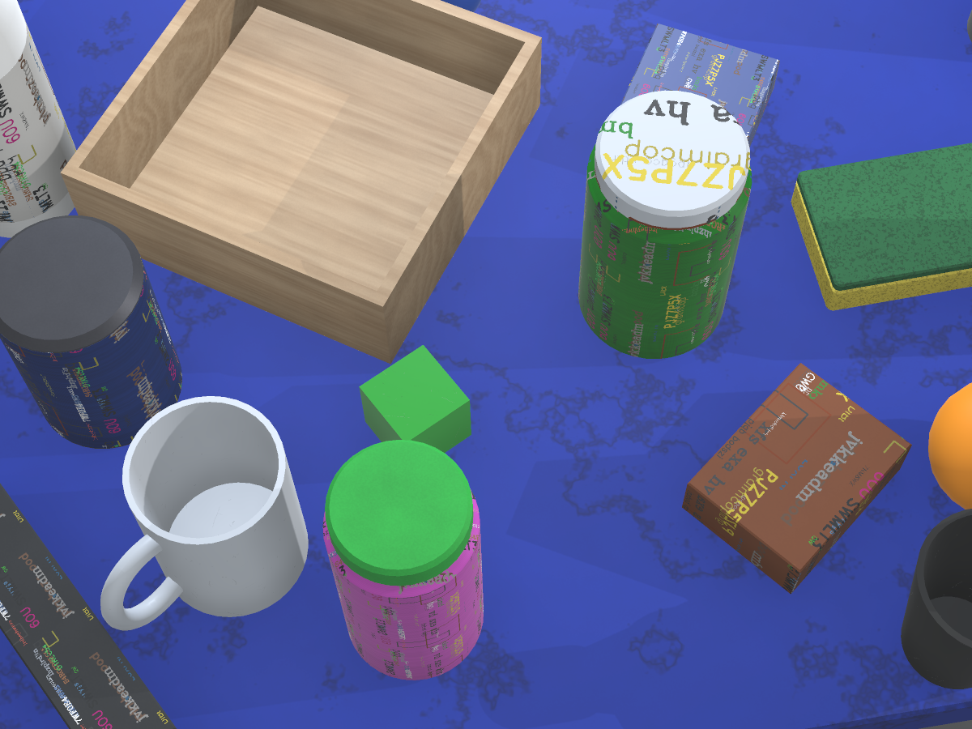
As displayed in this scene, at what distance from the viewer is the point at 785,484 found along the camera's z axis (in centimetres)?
78.3

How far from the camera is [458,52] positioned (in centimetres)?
91.1

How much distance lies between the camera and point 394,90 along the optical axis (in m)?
0.932

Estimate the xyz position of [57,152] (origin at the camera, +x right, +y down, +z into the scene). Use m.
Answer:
(-0.226, -0.112, 0.862)

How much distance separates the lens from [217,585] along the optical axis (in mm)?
748

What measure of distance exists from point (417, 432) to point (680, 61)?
27.5 centimetres

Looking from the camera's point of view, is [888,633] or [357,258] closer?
[888,633]

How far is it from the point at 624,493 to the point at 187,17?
0.352 metres

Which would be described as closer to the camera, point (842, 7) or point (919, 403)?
point (919, 403)

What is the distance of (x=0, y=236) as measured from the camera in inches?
35.10

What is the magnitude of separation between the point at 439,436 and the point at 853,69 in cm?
33.9

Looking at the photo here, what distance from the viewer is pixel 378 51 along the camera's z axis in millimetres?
946

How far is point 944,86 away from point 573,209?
0.230 metres

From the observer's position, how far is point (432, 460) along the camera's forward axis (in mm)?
674

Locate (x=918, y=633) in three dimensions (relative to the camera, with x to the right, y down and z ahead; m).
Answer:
(0.194, 0.121, 0.732)

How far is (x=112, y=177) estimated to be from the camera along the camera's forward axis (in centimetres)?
88.0

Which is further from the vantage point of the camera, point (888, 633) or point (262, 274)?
point (262, 274)
